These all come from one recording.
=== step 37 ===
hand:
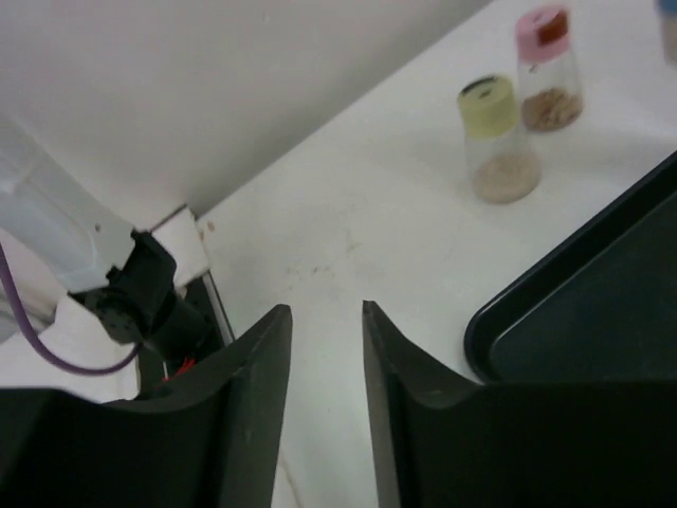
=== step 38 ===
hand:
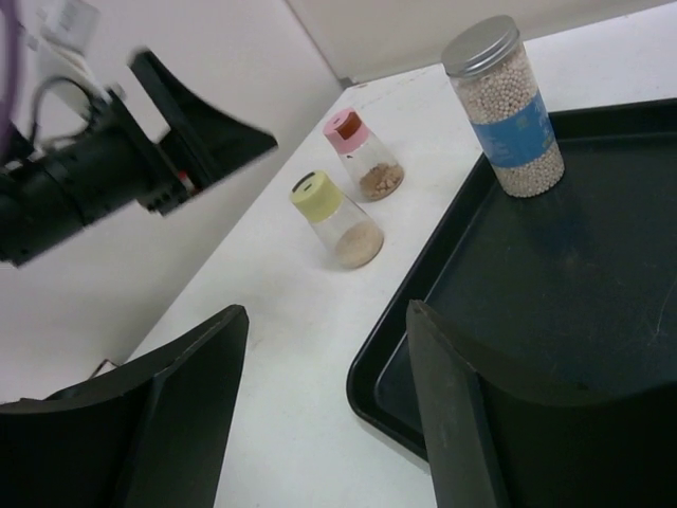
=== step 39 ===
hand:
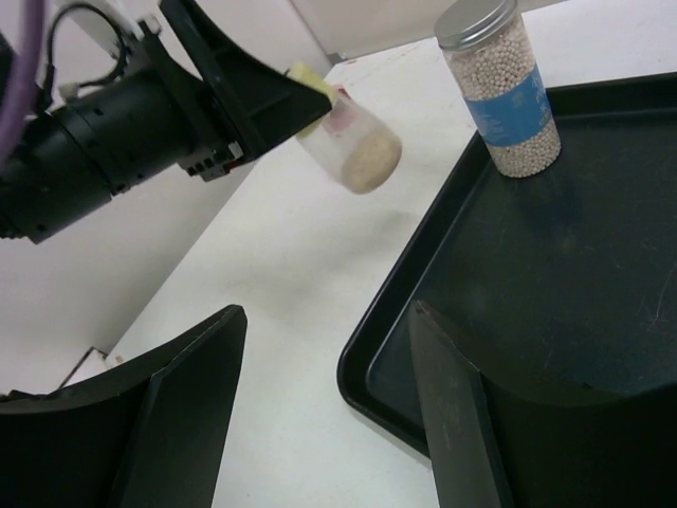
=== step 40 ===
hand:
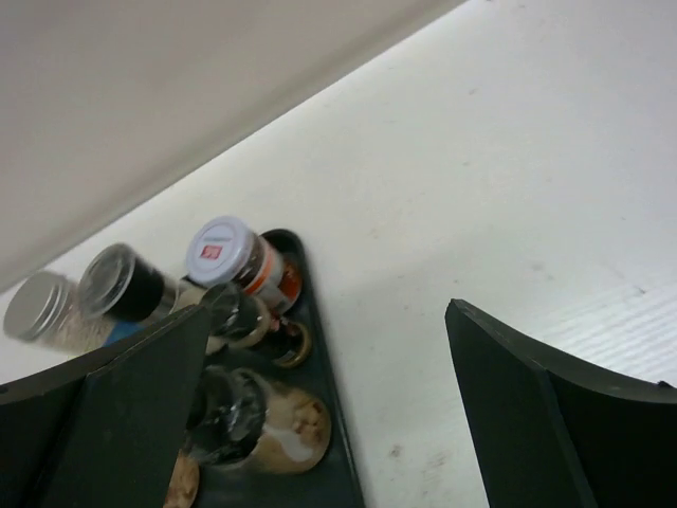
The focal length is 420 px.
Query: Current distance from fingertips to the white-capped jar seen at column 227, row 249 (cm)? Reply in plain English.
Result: roughly 20.3 cm
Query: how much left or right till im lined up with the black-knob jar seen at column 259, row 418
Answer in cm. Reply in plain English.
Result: Roughly 4.3 cm left for the black-knob jar seen at column 259, row 418.
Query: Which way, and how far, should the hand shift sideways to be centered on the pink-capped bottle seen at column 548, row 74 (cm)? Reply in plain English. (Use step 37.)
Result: 20.9 cm right, roughly.
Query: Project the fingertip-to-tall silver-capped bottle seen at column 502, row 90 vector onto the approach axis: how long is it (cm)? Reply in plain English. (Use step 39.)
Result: Estimated 21.7 cm.
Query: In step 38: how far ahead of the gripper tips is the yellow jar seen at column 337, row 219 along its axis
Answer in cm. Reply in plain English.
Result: About 23.1 cm, forward only.
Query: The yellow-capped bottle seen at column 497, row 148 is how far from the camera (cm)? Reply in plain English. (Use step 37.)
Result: Roughly 36.5 cm.
